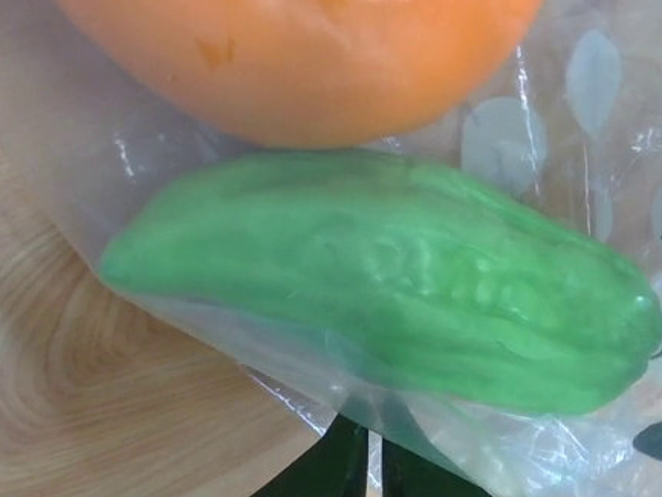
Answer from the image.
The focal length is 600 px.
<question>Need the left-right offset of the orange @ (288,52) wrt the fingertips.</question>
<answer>Left: 13 millimeters.</answer>
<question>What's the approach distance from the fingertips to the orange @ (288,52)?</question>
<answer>9 millimeters.</answer>
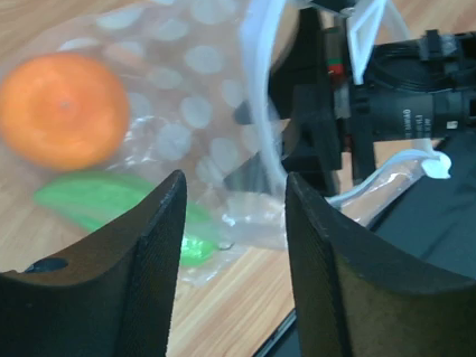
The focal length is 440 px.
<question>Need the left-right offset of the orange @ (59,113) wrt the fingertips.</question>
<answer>Left: 112 millimeters.</answer>
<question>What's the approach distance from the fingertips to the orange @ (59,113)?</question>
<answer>102 millimeters.</answer>
